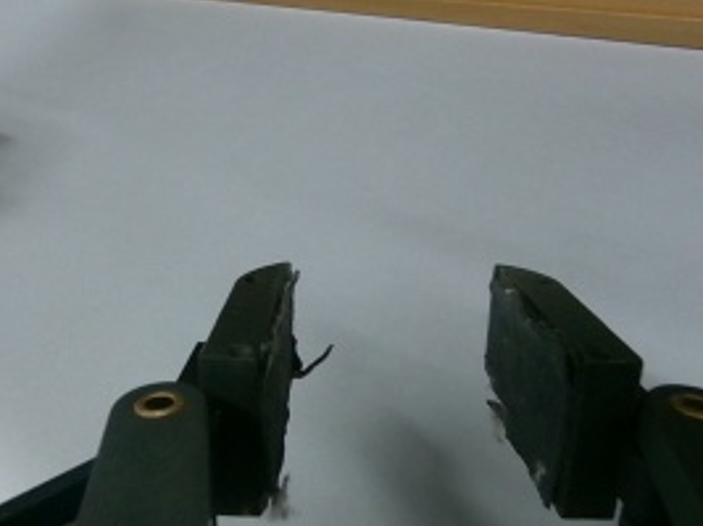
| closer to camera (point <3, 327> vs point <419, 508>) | point <419, 508> |
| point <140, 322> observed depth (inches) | 6.8 |
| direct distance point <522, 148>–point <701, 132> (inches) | 1.9 |
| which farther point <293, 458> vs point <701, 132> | point <701, 132> |
